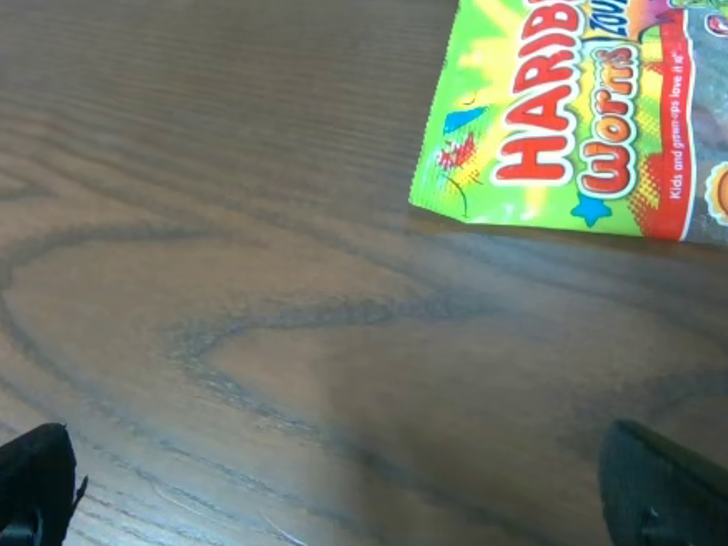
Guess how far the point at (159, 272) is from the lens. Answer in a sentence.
The depth is 20.7 centimetres.
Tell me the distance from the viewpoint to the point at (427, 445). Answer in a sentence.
I'd estimate 17.0 centimetres.
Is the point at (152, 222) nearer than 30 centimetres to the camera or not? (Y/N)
Y
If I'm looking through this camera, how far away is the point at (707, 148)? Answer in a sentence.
The depth is 18.4 centimetres.
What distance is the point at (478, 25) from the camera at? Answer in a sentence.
It's roughly 23.1 centimetres from the lens.
